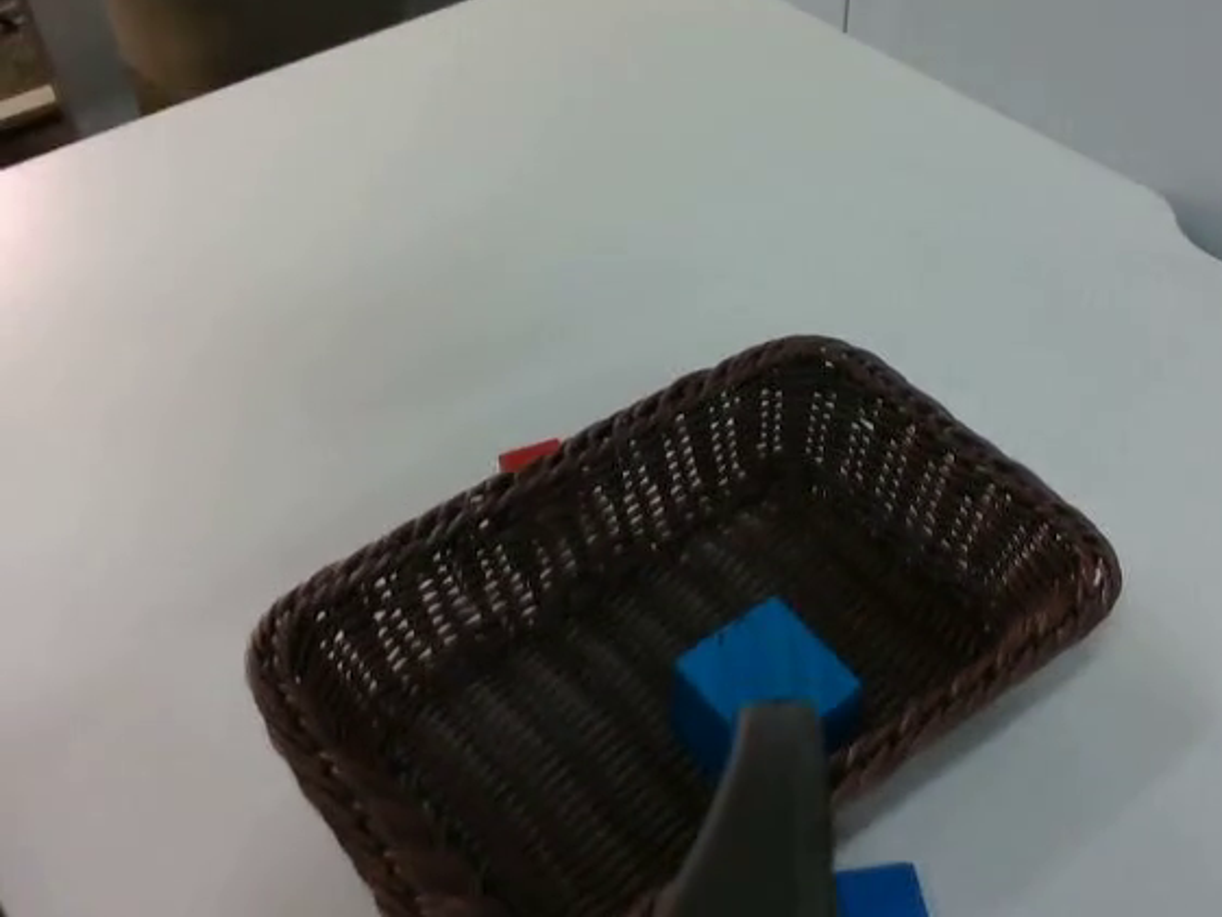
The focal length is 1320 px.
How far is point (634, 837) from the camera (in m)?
0.491
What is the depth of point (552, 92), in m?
0.884
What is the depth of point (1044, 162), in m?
0.827
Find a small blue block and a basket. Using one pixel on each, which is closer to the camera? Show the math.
Small blue block: pixel (763, 656), depth ≈ 48.0 cm
Basket: pixel (462, 687), depth ≈ 53.7 cm
Compare the depths: 48.0 < 53.7
Closer to the camera: small blue block
